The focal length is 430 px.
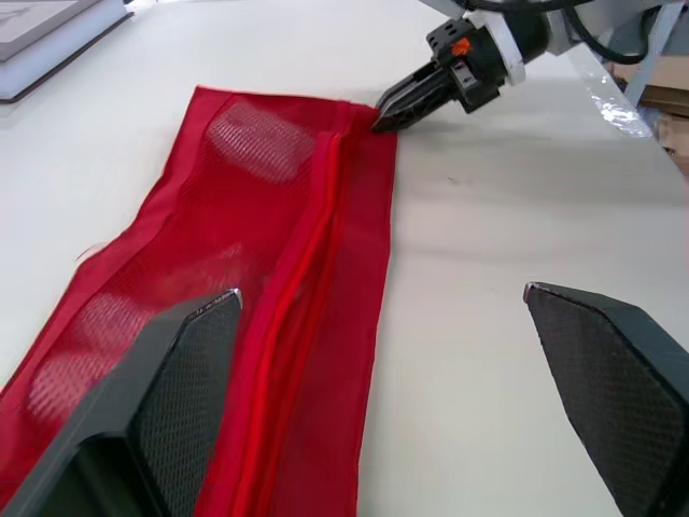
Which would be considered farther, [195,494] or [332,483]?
[332,483]

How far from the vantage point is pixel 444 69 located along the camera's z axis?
289 millimetres

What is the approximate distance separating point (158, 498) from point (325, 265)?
17.4cm

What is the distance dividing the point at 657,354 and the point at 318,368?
0.498ft

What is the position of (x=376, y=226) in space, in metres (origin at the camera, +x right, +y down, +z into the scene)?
(0.019, -0.021, 0.262)

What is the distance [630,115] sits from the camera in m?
0.344

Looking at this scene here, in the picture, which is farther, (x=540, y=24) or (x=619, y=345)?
(x=540, y=24)

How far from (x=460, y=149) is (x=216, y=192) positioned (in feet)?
0.592

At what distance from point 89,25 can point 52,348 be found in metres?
0.510

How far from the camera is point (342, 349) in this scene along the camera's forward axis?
0.206 meters

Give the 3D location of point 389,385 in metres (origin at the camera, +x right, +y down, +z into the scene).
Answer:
(0.020, 0.058, 0.197)

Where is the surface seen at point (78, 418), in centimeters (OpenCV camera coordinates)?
(-3.7, 2.2, 5.8)

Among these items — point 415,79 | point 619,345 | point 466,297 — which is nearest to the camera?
point 619,345

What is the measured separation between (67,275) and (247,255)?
0.110 metres

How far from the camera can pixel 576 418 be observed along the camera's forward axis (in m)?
0.082

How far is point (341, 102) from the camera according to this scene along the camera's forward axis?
1.046ft

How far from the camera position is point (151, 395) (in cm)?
6.0

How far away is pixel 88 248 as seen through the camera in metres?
0.262

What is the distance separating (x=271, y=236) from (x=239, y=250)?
0.020 meters

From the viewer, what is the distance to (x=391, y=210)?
0.919ft

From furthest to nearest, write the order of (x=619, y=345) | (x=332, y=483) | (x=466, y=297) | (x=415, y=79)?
(x=415, y=79), (x=466, y=297), (x=332, y=483), (x=619, y=345)

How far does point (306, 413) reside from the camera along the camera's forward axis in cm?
18.4

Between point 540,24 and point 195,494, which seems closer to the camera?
point 195,494
